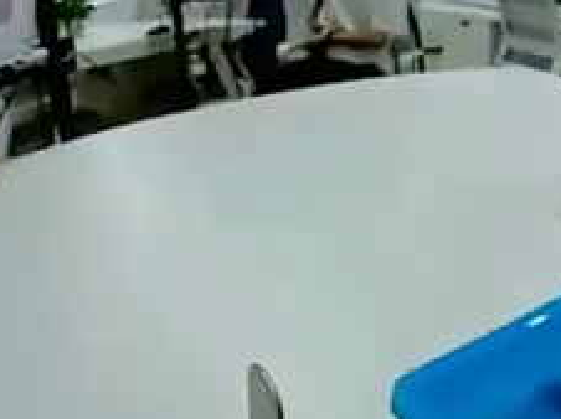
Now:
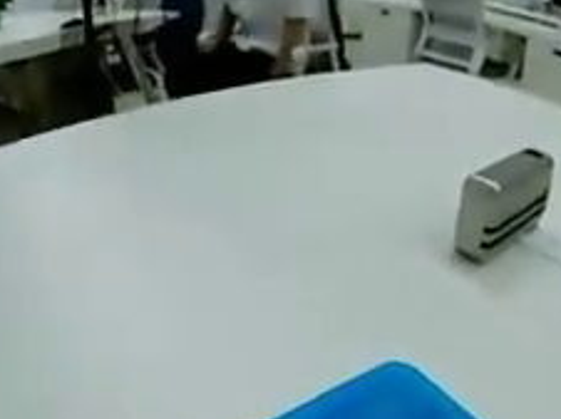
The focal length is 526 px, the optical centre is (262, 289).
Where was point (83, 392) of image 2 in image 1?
[254, 337]
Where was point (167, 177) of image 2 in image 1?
[298, 154]
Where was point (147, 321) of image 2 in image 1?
[310, 274]
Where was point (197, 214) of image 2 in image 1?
[338, 185]
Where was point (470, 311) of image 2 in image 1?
out of view
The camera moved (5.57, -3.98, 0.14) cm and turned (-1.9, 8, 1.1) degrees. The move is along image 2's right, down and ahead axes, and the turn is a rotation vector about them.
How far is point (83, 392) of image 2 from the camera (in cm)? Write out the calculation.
In image 1: (254, 337)
Lens distortion: too large to triangulate
Depth by eye ≈ 27.0 cm
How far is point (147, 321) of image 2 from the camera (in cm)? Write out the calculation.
In image 1: (310, 274)
Lens distortion: small
Without the rotation = (310, 274) rotated by (1.9, -8, -1.1) degrees = (236, 256)
Parallax in x = 236 − 147 = 89 px
Pixels from centre = 236 − 262 = -26 px
Depth = (focal length × move right − pixels from centre × move ahead) / parallax = (526 × 5.57 − (-26) × 0.14) / 89 = (2929.82 − (-3.64)) / 89 = 2933.46 / 89 = 33.0 cm
